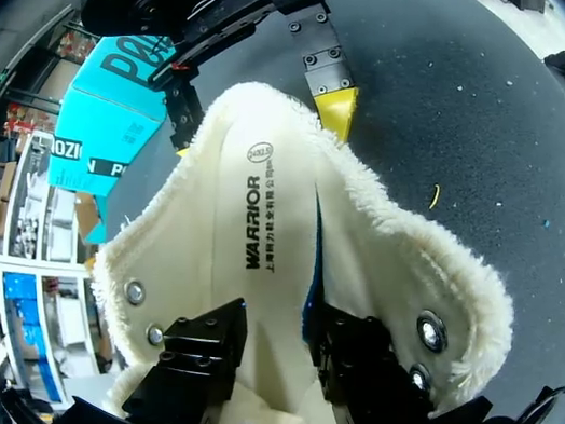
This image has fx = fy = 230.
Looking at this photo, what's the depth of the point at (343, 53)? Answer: About 8.4 cm.
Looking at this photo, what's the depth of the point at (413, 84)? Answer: About 10.5 cm.
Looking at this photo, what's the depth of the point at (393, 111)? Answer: About 11.1 cm.
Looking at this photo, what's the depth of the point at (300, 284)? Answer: About 10.5 cm.
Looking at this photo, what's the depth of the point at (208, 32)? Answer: About 9.8 cm.
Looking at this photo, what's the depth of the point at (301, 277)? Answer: About 10.5 cm.
